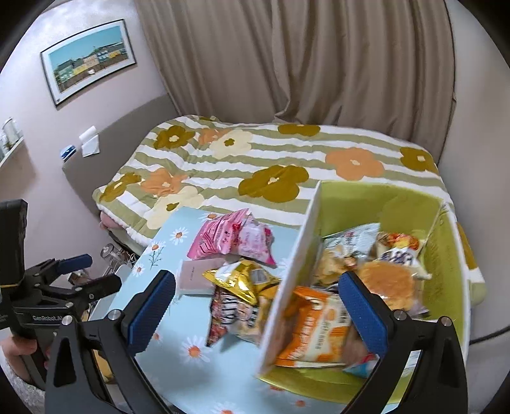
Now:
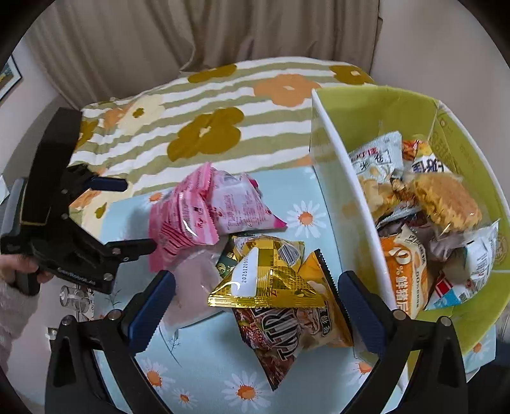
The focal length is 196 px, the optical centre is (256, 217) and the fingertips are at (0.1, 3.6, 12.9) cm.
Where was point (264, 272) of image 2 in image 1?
[235, 273]
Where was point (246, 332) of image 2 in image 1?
[214, 305]
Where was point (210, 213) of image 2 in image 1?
[236, 239]
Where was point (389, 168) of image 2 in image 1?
[351, 249]
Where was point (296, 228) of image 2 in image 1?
[282, 270]
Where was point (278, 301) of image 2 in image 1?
[232, 288]
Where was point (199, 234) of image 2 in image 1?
[220, 246]
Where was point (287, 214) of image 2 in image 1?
[281, 259]
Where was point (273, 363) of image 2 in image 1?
[215, 329]
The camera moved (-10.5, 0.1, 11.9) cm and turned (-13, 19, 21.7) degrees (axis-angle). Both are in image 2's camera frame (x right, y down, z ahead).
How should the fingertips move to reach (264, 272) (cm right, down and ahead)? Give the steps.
Match in image 1: (235, 273)
Lens distortion: small
Corrected for the turn = (235, 273) rotated by (13, -19, -21.7) degrees = (184, 247)
Parallax in x = 184 - 264 = -80 px
Pixels from centre = 184 - 256 = -72 px
Depth = (focal length * move right - pixels from centre * move ahead) / parallax = (196 * (-10.5) - (-72) * 11.9) / (-80) = (-2058 - (-856.8)) / (-80) = -1201.2 / (-80) = 15.0 cm
Right of the camera = (x - centre x) * depth / focal length = (264 - 256) * 15.0 / 196 = 0.6 cm
Down from the camera = (y - centre y) * depth / focal length = (272 - 217) * 15.0 / 196 = 4.2 cm
Offset = (right, down, depth) - fingertips = (0.6, 4.2, 15.0) - (0.1, 3.6, 12.9) = (0.5, 0.6, 2.1) cm
Between the fingers? no
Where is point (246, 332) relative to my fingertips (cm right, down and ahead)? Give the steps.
Match in image 1: (214, 305)
Lens distortion: large, but it mostly cancels out here
Corrected for the turn = (214, 305) rotated by (13, -19, -21.7) degrees = (177, 284)
Parallax in x = 177 - 246 = -69 px
Pixels from centre = 177 - 256 = -79 px
Depth = (focal length * move right - pixels from centre * move ahead) / parallax = (196 * (-10.5) - (-79) * 11.9) / (-69) = (-2058 - (-940.1)) / (-69) = -1117.9 / (-69) = 16.2 cm
Right of the camera ≈ -0.9 cm
Down from the camera ≈ 10.8 cm
Offset = (right, down, depth) - fingertips = (-0.9, 10.8, 16.2) - (0.1, 3.6, 12.9) = (-1.0, 7.2, 3.3) cm
Between the fingers? no
